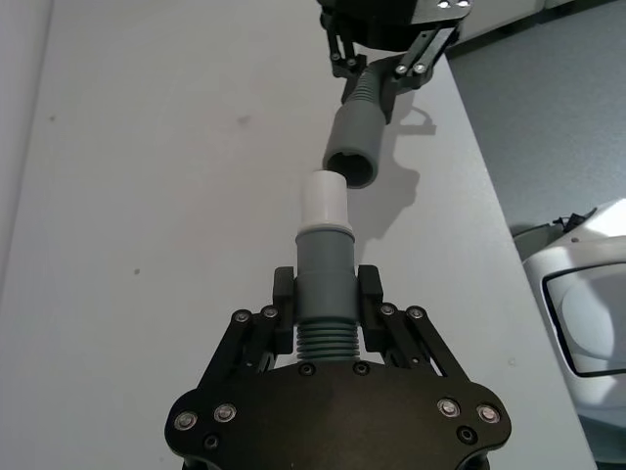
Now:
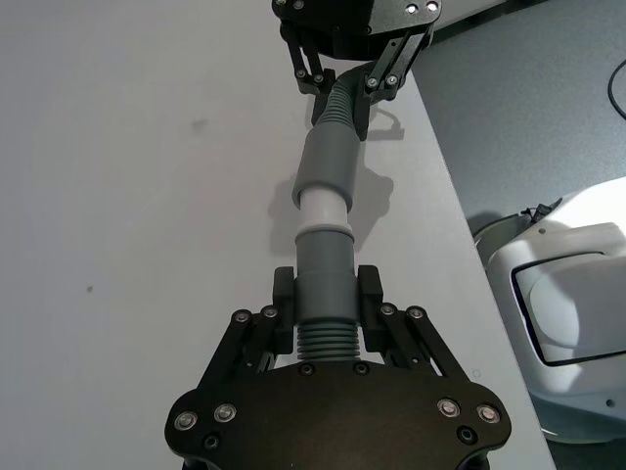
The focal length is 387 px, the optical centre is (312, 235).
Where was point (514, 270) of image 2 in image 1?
[545, 278]
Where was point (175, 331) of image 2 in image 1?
[217, 311]
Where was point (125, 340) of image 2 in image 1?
[170, 317]
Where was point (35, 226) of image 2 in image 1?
[89, 211]
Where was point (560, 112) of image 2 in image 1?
[596, 122]
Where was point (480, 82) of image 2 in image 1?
[513, 92]
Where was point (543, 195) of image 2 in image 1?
[576, 205]
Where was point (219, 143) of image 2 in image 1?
[263, 137]
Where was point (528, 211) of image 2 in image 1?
[560, 220]
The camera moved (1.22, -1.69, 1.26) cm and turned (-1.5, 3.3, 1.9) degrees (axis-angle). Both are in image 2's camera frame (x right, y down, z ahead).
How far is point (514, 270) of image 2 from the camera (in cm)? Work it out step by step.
In image 1: (545, 278)
Lens distortion: small
Without the rotation = (545, 278) rotated by (1.5, -3.3, -1.9) degrees = (516, 259)
Parallax in y = 259 − 270 = -11 px
Pixels from centre = 259 − 235 = 24 px
Depth = (focal length × move down − pixels from centre × move ahead) / parallax = (387 × (-1.69) − 24 × 1.26) / (-11) = (-654.03 − 30.24) / (-11) = -684.27 / (-11) = 62.2 cm
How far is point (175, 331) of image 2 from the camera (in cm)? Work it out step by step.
In image 1: (217, 311)
Lens distortion: small
Without the rotation = (217, 311) rotated by (1.5, -3.3, -1.9) degrees = (196, 305)
Parallax in y = 305 − 331 = -26 px
Pixels from centre = 305 − 235 = 70 px
Depth = (focal length × move down − pixels from centre × move ahead) / parallax = (387 × (-1.69) − 70 × 1.26) / (-26) = (-654.03 − 88.2) / (-26) = -742.23 / (-26) = 28.5 cm
